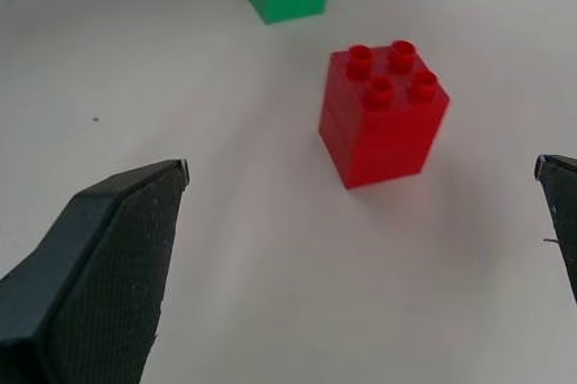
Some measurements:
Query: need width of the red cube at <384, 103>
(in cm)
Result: 4.7 cm
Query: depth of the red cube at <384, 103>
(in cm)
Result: 15.9 cm
